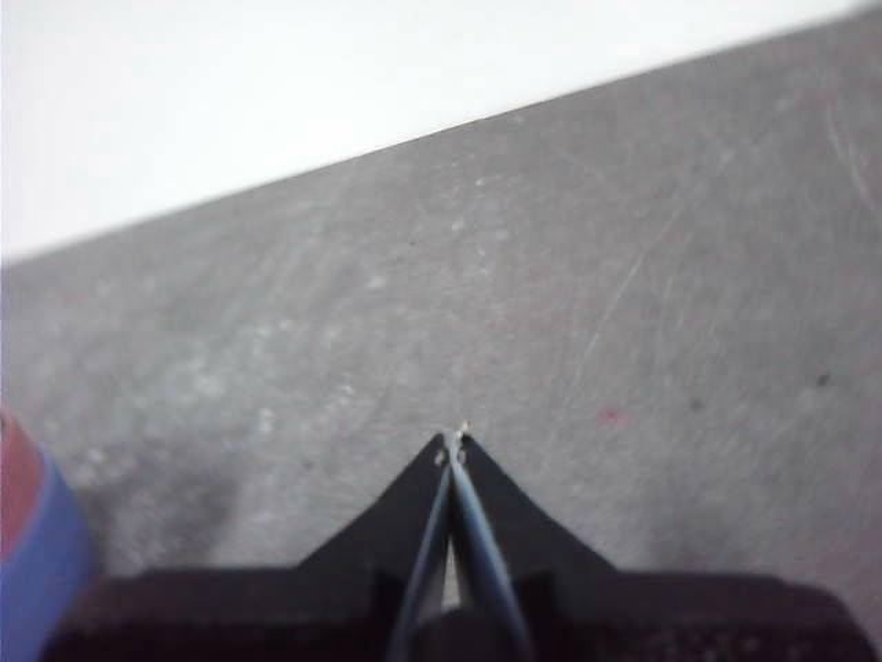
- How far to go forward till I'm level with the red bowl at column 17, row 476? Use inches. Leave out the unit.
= 4
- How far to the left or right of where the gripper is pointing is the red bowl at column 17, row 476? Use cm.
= left by 17
